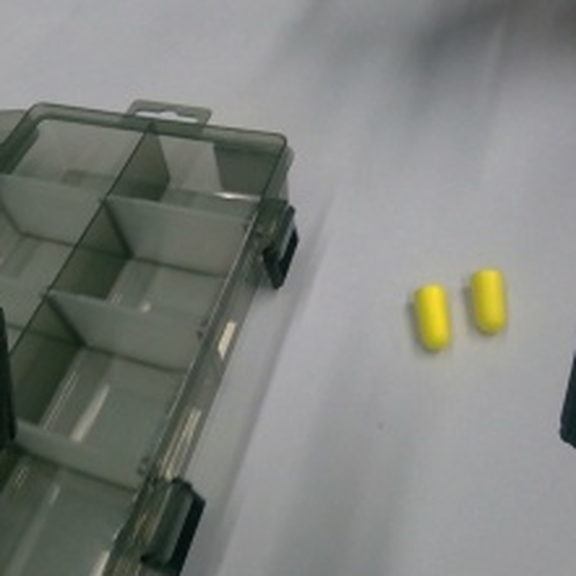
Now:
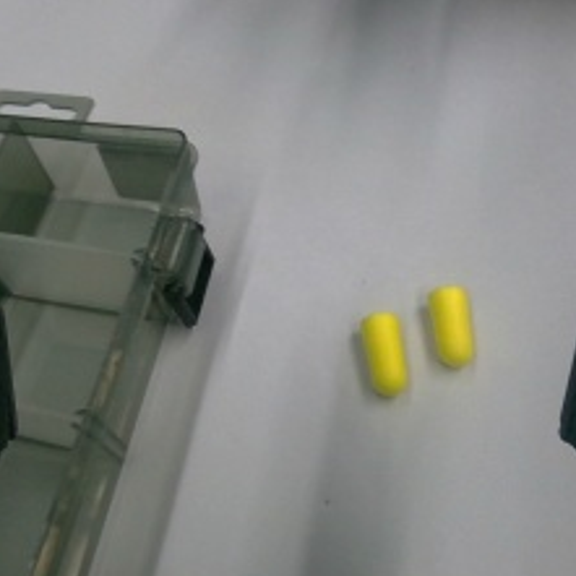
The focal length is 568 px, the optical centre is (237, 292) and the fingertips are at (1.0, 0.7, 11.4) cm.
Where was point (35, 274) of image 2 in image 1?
[158, 240]
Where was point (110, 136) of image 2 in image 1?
[226, 137]
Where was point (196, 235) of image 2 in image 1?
[289, 215]
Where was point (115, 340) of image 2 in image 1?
[218, 295]
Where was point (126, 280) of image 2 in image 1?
[234, 244]
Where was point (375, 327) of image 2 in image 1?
[426, 297]
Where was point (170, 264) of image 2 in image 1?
[270, 232]
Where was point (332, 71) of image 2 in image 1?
[399, 100]
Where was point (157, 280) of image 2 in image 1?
[258, 245]
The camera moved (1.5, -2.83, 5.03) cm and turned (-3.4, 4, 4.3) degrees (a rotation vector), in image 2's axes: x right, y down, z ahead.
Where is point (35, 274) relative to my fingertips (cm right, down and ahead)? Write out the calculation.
Same point in image 1: (158, 240)
Lens distortion: small
Corrected for the turn = (158, 240) rotated by (3.4, -4, -4.3) degrees = (111, 213)
Shift in x = 111 − 35 = 76 px
Pixels from centre = 111 − 237 = -126 px
Depth = (focal length × move right − pixels from centre × move ahead) / shift = (568 × 1.5 − (-126) × 5.03) / 76 = (852 − (-633.78)) / 76 = 1485.78 / 76 = 19.5 cm
Right of the camera = (x − centre x) × depth / focal length = (35 − 237) × 19.5 / 568 = -6.9 cm
Down from the camera = (y − centre y) × depth / focal length = (274 − 292) × 19.5 / 568 = -0.6 cm
Offset = (right, down, depth) − fingertips = (-6.9, -0.6, 19.5) − (1.0, 0.7, 11.4) = (-7.9, -1.3, 8.1) cm
Would the fingertips close on that exact spot? no
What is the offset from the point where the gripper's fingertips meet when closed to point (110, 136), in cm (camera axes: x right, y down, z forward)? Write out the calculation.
Same point in image 1: (226, 137)
Lens distortion: small
Corrected for the turn = (226, 137) rotated by (3.4, -4, -4.3) degrees = (173, 102)
Shift in x = 173 − 110 = 63 px
Pixels from centre = 173 − 237 = -64 px
Depth = (focal length × move right − pixels from centre × move ahead) / shift = (568 × 1.5 − (-64) × 5.03) / 63 = (852 − (-321.92)) / 63 = 1173.92 / 63 = 18.6 cm
Right of the camera = (x − centre x) × depth / focal length = (110 − 237) × 18.6 / 568 = -4.2 cm
Down from the camera = (y − centre y) × depth / focal length = (136 − 292) × 18.6 / 568 = -5.1 cm
Offset = (right, down, depth) − fingertips = (-4.2, -5.1, 18.6) − (1.0, 0.7, 11.4) = (-5.2, -5.8, 7.2) cm
Would the fingertips close on that exact spot? no
